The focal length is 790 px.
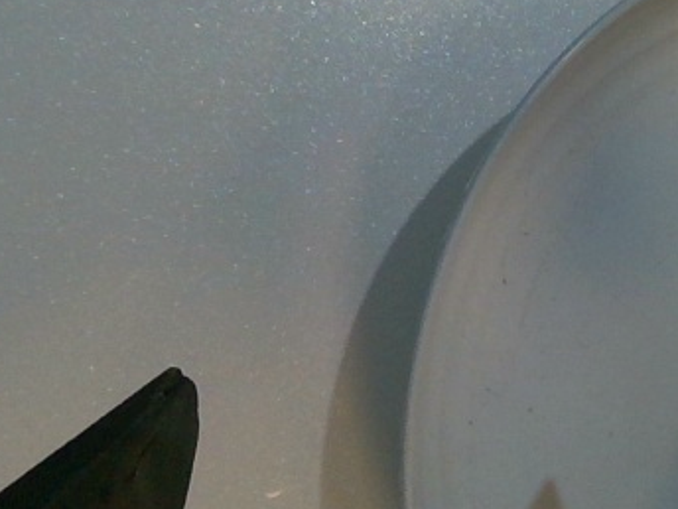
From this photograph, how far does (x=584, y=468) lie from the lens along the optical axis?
0.155 metres

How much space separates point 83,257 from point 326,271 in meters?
0.044

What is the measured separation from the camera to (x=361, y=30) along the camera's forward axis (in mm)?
156

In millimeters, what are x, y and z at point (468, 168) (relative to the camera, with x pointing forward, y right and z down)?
(158, 26, -17)

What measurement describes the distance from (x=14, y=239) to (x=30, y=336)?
0.057 ft

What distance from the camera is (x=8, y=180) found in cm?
14.8

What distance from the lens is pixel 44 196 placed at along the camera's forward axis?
14.9 cm

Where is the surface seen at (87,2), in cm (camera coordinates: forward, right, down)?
(15.0, -4.5, -4.6)

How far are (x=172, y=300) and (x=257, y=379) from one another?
0.022 metres

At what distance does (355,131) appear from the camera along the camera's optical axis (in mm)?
156

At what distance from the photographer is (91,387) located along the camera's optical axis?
0.151 m

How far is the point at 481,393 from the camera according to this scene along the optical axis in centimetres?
15.3

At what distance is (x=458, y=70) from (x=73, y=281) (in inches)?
3.30

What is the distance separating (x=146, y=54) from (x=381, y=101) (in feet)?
0.147

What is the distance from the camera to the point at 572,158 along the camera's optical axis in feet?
0.505

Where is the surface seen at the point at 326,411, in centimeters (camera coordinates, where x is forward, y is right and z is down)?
(15.5, -0.2, 3.0)

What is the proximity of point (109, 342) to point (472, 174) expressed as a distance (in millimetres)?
76

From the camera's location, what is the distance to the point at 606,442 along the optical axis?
6.13 inches
